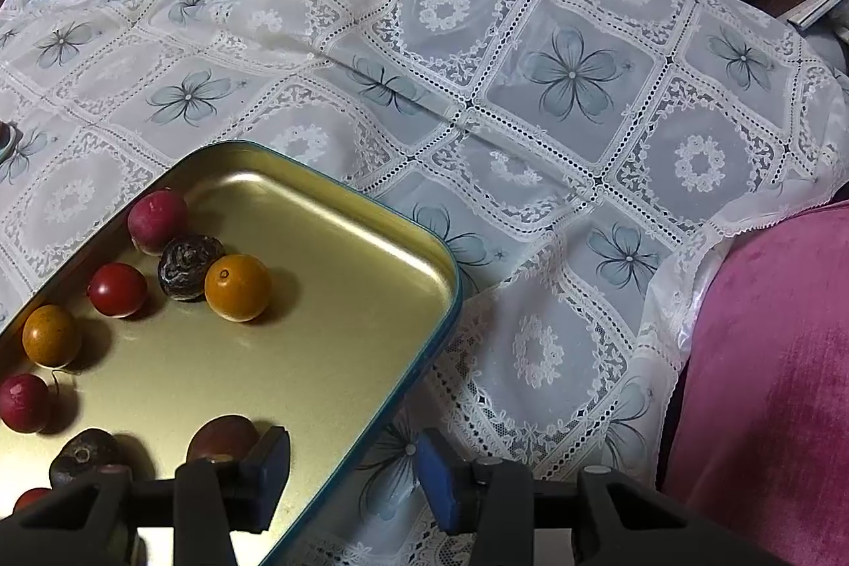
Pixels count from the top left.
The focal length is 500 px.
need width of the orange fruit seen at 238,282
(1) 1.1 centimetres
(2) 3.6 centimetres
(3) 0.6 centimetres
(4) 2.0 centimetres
(2)
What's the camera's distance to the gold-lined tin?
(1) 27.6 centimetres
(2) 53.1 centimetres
(1)
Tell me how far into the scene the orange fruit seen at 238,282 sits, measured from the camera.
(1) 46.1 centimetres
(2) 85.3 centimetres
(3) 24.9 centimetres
(3)
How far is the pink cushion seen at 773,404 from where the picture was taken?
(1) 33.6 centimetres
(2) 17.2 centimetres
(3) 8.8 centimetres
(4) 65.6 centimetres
(2)
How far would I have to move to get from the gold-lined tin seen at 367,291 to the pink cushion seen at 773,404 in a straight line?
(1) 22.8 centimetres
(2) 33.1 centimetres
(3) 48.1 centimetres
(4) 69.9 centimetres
(1)
